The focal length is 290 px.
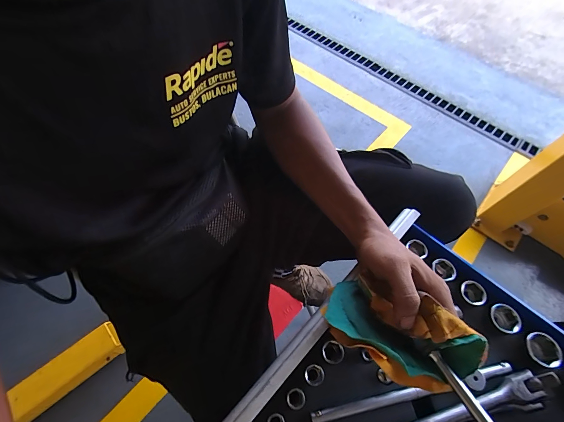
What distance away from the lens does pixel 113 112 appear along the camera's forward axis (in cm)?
22.5

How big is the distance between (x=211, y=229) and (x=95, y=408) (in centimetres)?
101.5

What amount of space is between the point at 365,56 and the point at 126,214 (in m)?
2.15

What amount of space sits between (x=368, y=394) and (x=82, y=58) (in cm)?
42.1

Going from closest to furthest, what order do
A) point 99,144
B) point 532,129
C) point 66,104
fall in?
point 66,104 < point 99,144 < point 532,129

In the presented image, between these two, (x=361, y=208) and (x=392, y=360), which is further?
(x=361, y=208)

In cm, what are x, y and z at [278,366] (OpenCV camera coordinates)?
(-0.4, 17.3, 32.3)

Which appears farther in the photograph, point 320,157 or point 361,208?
point 320,157

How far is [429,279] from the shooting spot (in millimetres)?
289

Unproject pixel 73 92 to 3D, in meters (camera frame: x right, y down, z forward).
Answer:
(-0.138, -0.079, 0.193)

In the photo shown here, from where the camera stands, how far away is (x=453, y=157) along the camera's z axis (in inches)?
62.35

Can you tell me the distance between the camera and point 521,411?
337 millimetres

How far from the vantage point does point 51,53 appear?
17.4 cm

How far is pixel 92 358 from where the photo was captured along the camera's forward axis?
1.00 metres

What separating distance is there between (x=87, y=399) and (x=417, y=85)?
2281 millimetres

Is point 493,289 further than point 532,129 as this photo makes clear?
No

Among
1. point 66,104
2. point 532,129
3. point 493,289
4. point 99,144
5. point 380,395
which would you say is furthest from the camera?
point 532,129

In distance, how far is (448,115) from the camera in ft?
5.76

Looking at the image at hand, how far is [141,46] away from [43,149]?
3.99 inches

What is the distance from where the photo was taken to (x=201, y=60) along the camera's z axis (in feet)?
0.93

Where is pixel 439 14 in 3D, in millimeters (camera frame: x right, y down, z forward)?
(1213, -1518, 2243)

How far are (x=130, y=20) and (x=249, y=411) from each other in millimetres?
358

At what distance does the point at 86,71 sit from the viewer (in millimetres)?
192
